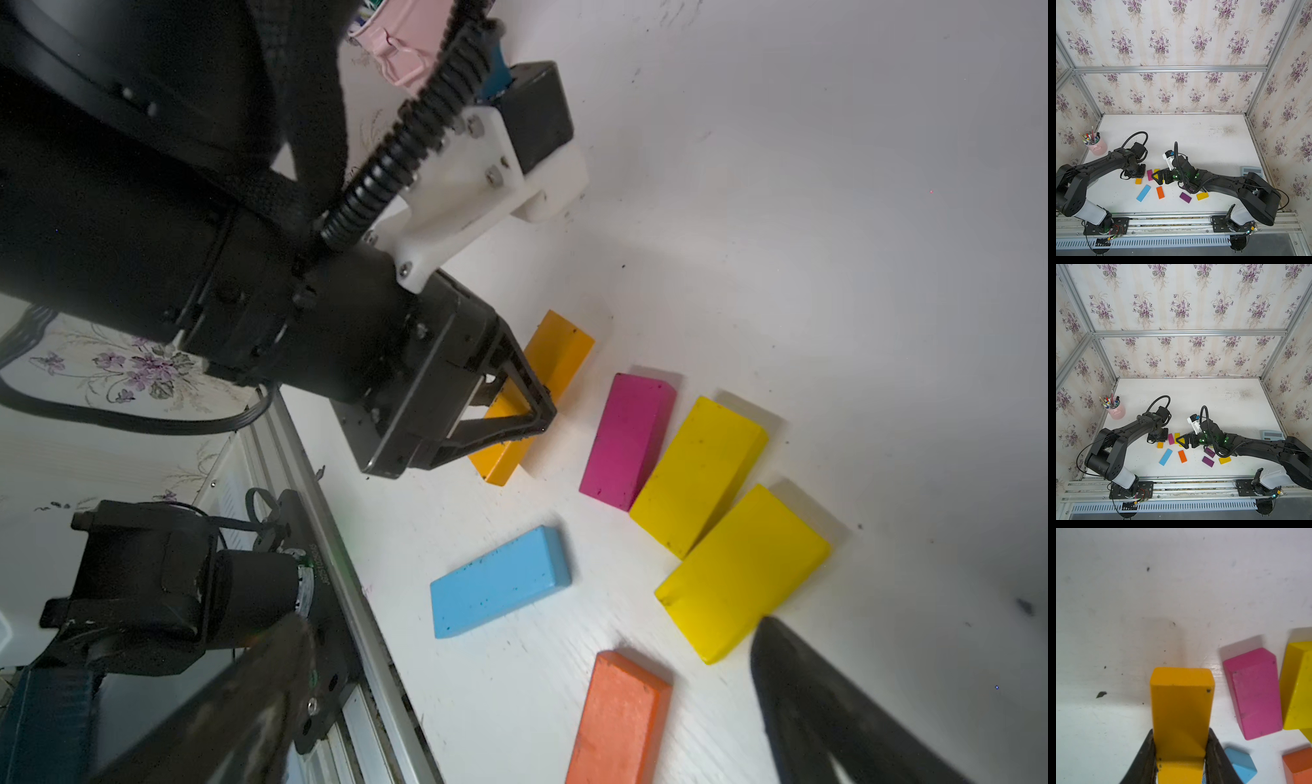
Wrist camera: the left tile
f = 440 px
- farther one between the white bracket at [467, 197] and the spot at [132, 411]: The spot at [132, 411]
- closer one (the spot at [199, 679], the spot at [804, 484]): The spot at [804, 484]
- the white bracket at [467, 197] / the spot at [60, 593] distance: 11 inches
- the spot at [460, 651] distance from lens: 10 inches
